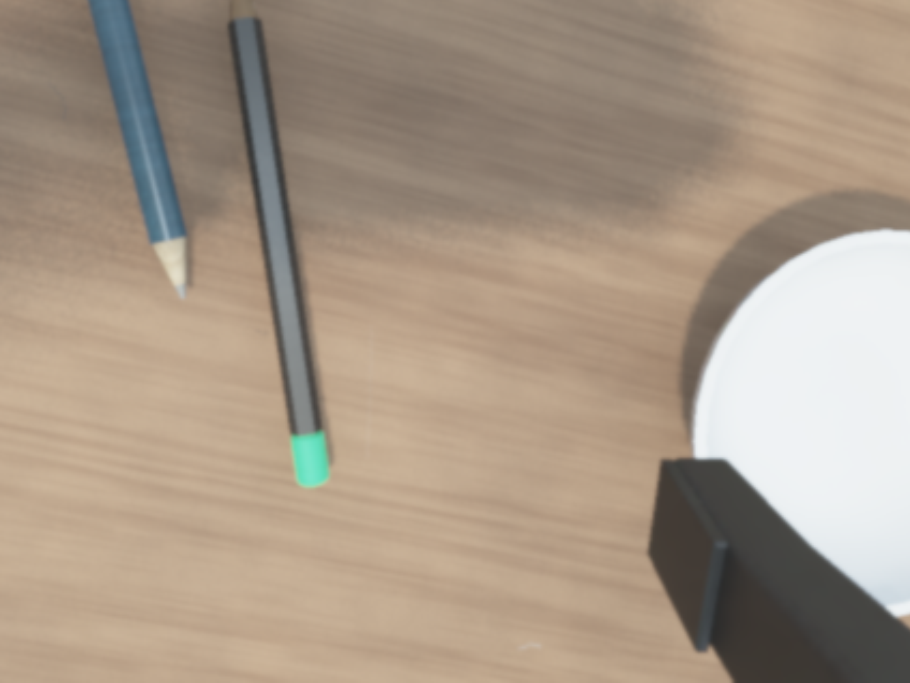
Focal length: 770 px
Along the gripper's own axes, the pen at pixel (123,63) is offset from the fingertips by 2.0 in to the left, 2.0 in up and 4.0 in forward.
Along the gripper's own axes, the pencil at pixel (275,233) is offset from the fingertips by 0.6 in to the left, 0.4 in up and 3.8 in forward.
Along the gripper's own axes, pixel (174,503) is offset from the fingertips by 1.7 in to the left, 2.3 in down and 3.3 in forward.
